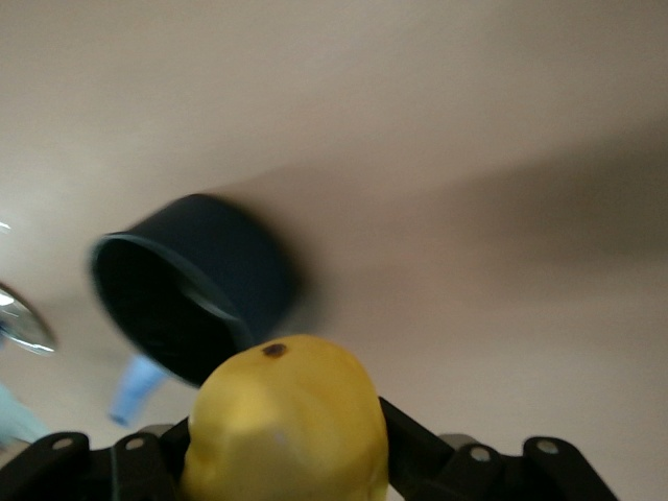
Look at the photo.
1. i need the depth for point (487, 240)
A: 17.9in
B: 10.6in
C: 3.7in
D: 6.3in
B
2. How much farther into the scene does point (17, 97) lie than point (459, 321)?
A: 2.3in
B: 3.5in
B
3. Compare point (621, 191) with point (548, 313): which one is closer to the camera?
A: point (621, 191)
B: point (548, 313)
A
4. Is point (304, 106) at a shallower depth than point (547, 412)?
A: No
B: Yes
B
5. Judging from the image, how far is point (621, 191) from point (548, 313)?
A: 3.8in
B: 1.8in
A
